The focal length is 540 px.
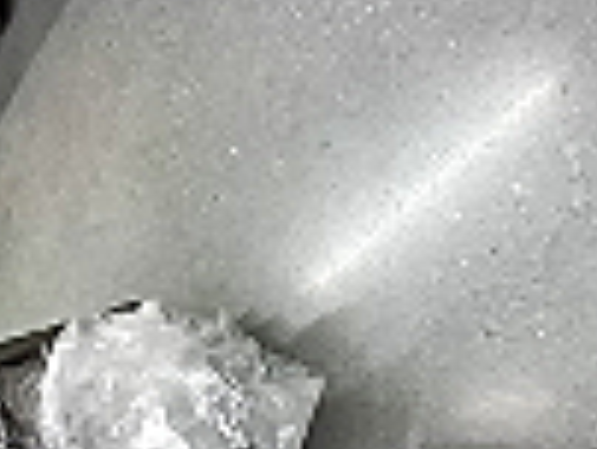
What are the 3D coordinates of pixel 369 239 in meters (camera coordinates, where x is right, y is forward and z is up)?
(0.066, 0.490, -0.014)

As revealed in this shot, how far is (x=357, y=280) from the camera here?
0.495 metres

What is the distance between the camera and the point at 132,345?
411mm

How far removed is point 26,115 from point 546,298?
0.935 meters

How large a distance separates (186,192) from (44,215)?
36.4 centimetres

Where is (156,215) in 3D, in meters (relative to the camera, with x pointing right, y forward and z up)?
(-0.180, 0.709, 0.011)

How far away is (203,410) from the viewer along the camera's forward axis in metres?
0.395

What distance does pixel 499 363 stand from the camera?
1.315 ft

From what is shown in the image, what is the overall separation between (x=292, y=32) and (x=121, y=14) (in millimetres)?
362

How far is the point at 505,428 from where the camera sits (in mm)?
393

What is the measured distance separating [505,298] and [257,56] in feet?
1.273

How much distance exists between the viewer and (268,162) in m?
0.585

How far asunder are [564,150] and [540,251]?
0.256 ft

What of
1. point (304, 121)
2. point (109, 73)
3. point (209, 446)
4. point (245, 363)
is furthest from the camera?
point (109, 73)

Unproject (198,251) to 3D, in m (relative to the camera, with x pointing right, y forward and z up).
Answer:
(-0.117, 0.648, -0.032)

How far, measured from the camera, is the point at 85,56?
0.876 meters

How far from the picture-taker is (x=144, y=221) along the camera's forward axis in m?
0.726

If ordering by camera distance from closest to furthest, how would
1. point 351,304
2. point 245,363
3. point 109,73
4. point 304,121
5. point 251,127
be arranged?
point 245,363
point 351,304
point 304,121
point 251,127
point 109,73

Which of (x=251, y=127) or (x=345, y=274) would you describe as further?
(x=251, y=127)

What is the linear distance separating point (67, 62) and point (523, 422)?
863 millimetres

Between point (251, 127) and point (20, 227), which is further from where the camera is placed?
point (20, 227)

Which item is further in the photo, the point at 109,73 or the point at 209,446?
the point at 109,73

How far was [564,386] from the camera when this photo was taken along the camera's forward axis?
368 mm
